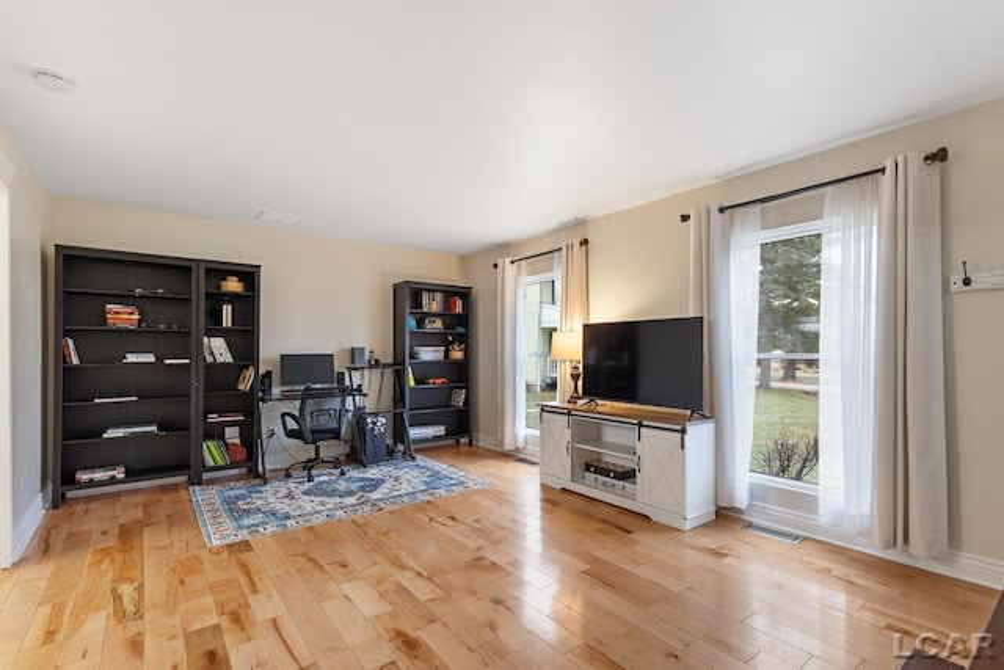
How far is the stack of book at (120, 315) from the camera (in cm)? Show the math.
Edge pixels: (104, 315), (140, 316)
Actual size ~ 30.8 cm
Size in the image = sqrt((140 - 104)**2 + (316 - 315)**2) = 36 px
Focal length ~ 480 px
Distance from the camera = focal length * actual size / size in the image = 480 * 30.8 / 36 = 410.7 cm
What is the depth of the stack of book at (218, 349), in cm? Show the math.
Edge pixels: (203, 337), (233, 362)
Actual size ~ 36.9 cm
Size in the image = sqrt((233 - 203)**2 + (362 - 337)**2) = 39 px
Distance from the camera = focal length * actual size / size in the image = 480 * 36.9 / 39 = 454.2 cm
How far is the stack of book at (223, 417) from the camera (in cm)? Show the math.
Edge pixels: (205, 418), (245, 416)
Actual size ~ 38.3 cm
Size in the image = sqrt((245 - 205)**2 + (418 - 416)**2) = 40 px
Distance from the camera = focal length * actual size / size in the image = 480 * 38.3 / 40 = 459.6 cm
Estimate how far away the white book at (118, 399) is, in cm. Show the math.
Edge pixels: (93, 400), (138, 398)
Actual size ~ 38.7 cm
Size in the image = sqrt((138 - 93)**2 + (400 - 398)**2) = 45 px
Distance from the camera = focal length * actual size / size in the image = 480 * 38.7 / 45 = 412.8 cm
